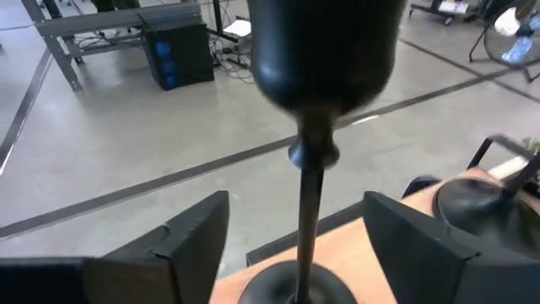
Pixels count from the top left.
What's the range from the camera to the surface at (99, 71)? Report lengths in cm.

256.0 centimeters

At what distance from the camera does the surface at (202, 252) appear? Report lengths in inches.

3.0 inches

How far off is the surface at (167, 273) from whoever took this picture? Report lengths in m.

0.058 meters

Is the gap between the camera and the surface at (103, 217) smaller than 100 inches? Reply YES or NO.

YES

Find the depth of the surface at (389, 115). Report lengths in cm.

200.0 centimeters

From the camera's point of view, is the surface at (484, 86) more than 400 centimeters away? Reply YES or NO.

NO

